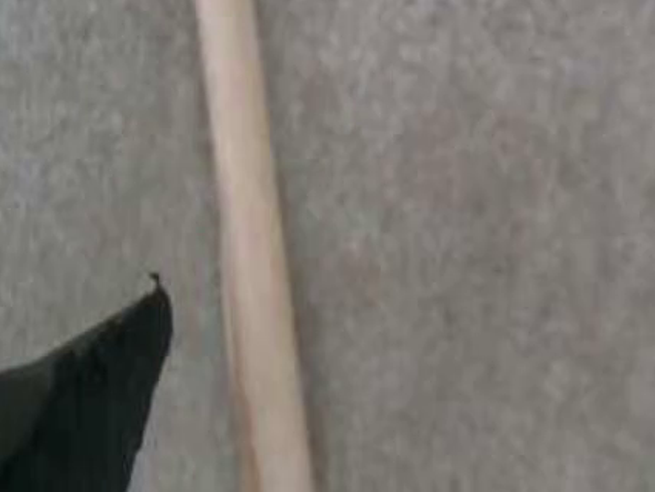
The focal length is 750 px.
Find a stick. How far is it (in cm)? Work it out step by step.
Position in the image: (256, 272)
Edges: (222, 286), (290, 279)
Size in pixels = √((290 - 222)² + (286 - 279)²) = 68 px
Physical size ≈ 1.7 cm
Depth = focal length · physical size / size in pixels = 750 · 1.7 / 68 = 18.8 cm
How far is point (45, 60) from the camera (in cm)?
18.7
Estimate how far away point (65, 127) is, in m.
0.188
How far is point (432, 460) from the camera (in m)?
0.200
